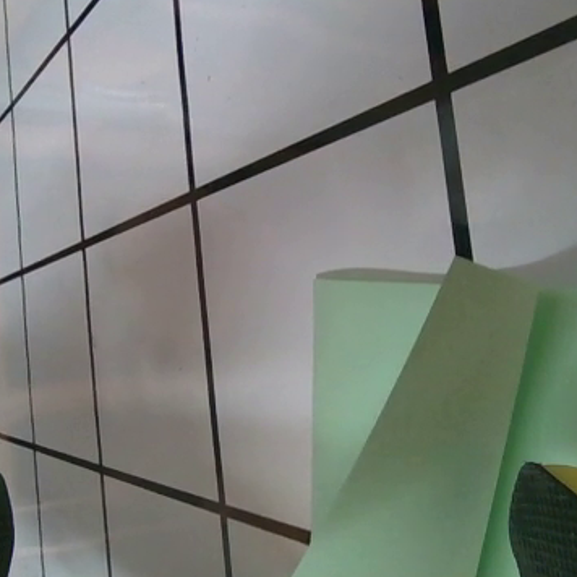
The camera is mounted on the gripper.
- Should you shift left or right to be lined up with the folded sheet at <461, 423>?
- Right.
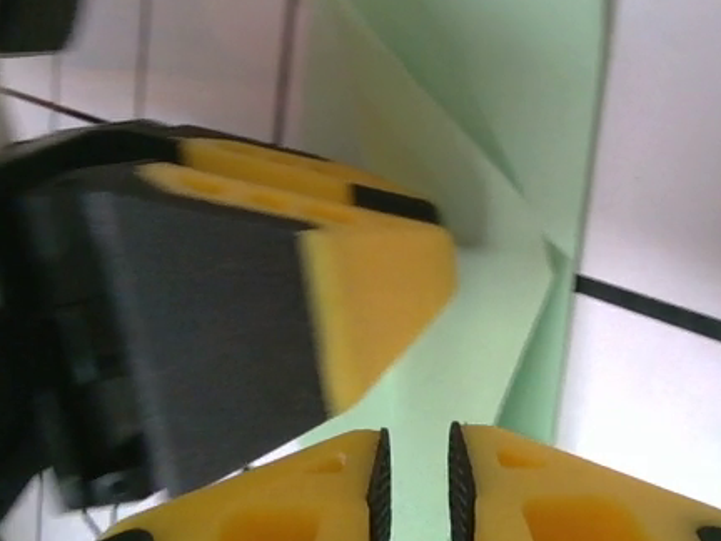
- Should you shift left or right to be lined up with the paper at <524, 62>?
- Right.
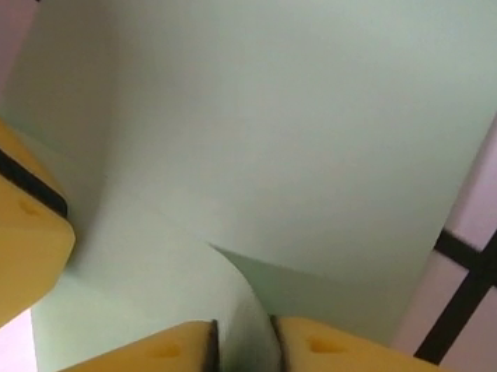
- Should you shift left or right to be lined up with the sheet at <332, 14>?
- Right.
